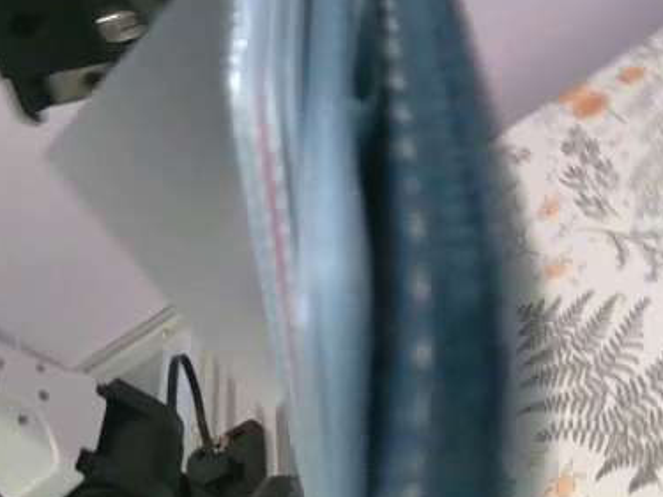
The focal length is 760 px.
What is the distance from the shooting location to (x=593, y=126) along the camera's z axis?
0.571 metres

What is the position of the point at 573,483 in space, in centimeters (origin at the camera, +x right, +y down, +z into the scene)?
(12.9, 12.5, 39.9)

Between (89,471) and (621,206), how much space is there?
0.367 meters

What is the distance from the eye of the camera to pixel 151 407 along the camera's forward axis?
0.458 m

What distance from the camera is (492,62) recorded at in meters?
0.643

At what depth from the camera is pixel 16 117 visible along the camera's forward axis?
642 millimetres

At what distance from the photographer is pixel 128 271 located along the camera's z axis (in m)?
0.752

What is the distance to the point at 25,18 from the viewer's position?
6.30 inches

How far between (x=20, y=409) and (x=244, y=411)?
9.31 inches

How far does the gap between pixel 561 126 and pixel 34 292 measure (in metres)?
0.523

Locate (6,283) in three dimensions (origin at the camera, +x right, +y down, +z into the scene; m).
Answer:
(-0.318, 0.034, 0.749)

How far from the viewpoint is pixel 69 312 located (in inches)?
30.64

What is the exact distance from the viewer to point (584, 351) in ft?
1.470

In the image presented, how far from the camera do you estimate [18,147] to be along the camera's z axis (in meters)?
0.659

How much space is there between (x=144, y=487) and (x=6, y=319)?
0.421m

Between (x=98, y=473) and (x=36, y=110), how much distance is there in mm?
282

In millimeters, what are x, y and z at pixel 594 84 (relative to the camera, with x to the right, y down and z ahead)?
(212, -132, 604)
